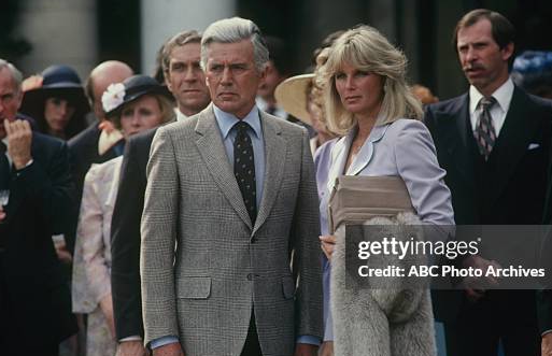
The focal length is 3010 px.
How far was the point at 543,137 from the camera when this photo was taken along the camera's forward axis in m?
13.8

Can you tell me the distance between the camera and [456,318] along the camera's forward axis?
13550mm

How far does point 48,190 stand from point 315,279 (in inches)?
150

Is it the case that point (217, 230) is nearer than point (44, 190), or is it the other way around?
point (217, 230)

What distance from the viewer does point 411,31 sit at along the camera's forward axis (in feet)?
70.8

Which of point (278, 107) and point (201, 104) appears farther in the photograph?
point (278, 107)

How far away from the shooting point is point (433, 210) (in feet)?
35.8

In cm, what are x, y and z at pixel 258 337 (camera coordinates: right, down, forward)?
(-6, 57, 1072)

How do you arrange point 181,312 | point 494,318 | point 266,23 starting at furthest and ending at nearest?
point 266,23 → point 494,318 → point 181,312

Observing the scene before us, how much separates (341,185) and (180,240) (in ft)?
2.05

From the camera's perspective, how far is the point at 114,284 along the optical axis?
39.0ft

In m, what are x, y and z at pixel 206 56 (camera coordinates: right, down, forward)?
(-0.26, -0.45, 11.05)

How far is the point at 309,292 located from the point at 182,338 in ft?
2.08

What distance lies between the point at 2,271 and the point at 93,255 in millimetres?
622

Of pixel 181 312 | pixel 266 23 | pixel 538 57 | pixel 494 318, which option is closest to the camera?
pixel 181 312

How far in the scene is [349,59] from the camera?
1137 cm

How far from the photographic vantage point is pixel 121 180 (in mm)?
12057

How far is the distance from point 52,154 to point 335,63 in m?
3.88

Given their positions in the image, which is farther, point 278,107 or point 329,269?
point 278,107

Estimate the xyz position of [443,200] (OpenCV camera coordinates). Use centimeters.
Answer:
(61, 8, 1100)

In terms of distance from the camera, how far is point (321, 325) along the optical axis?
1110 centimetres

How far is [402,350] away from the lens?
10755 mm

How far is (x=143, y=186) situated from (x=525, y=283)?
87.4 inches
